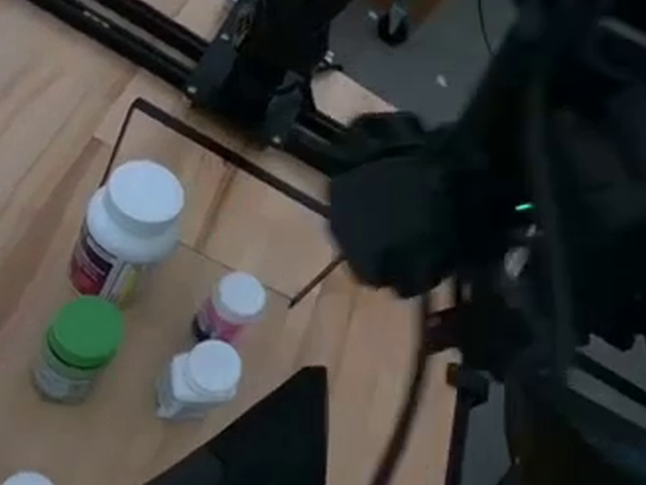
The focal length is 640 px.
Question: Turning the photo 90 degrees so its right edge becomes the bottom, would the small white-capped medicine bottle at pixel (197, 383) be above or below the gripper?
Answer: Above

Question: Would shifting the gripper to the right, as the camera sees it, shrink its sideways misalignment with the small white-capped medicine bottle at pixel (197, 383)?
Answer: No

